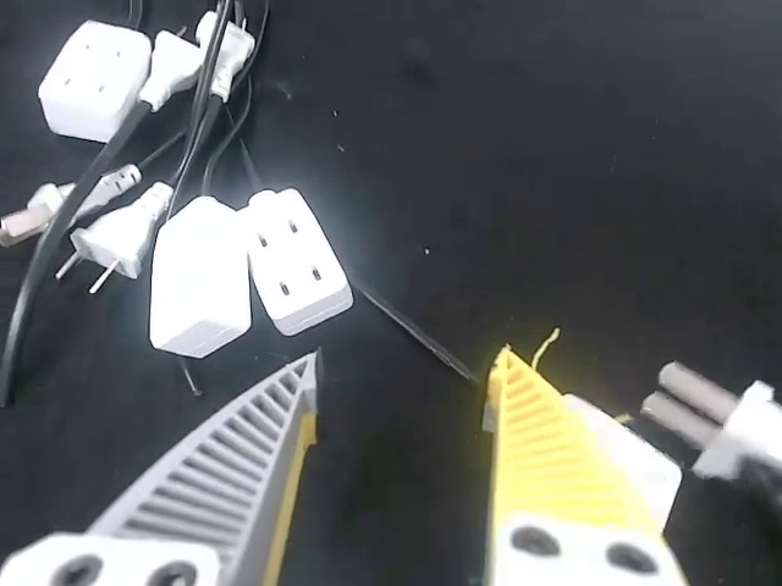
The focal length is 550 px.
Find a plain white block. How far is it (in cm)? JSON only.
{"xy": [199, 277], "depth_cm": 18.5}
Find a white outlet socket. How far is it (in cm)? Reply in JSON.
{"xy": [298, 260], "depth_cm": 19.7}
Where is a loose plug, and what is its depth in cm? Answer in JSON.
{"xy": [110, 241], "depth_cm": 19.9}
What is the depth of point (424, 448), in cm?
20.8
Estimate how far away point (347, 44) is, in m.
0.313
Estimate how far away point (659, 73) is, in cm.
33.1
